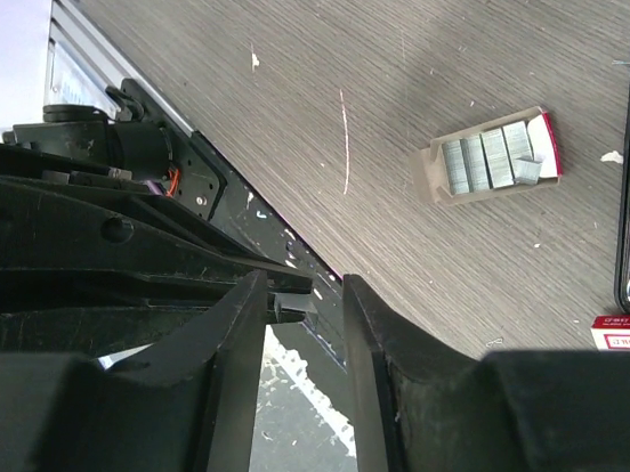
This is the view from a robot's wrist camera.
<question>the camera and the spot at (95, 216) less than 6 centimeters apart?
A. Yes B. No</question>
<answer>B</answer>
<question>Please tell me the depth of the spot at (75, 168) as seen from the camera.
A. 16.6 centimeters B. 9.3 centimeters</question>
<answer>A</answer>
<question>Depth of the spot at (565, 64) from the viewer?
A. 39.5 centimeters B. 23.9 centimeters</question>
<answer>B</answer>
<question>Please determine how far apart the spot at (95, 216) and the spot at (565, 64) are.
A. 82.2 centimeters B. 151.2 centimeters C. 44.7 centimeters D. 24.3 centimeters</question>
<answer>D</answer>
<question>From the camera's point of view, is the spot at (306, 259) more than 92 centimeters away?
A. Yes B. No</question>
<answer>B</answer>
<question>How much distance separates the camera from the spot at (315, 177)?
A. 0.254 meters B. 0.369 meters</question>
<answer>B</answer>
